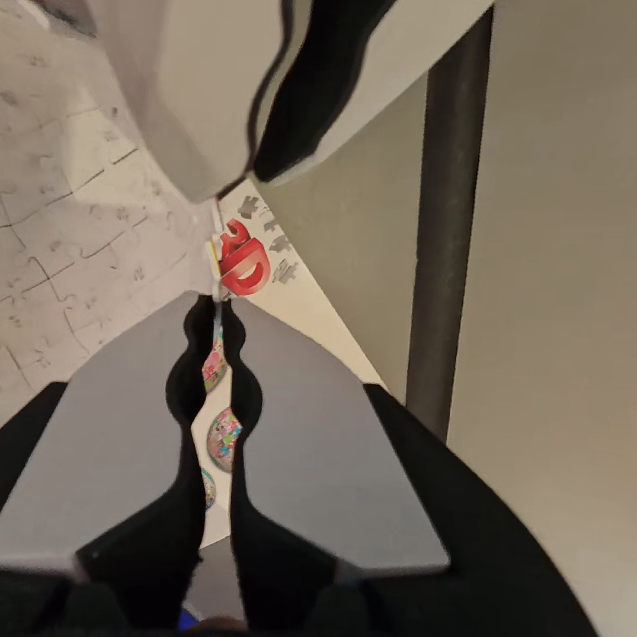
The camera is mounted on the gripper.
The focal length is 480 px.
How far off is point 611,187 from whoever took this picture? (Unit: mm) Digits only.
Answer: 240
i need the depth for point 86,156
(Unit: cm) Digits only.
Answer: 15.9
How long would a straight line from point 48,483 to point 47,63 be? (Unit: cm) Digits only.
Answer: 12.2
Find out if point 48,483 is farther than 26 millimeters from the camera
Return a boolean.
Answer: True
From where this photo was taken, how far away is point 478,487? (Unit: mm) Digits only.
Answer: 79
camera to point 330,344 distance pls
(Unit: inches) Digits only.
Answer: 9.1
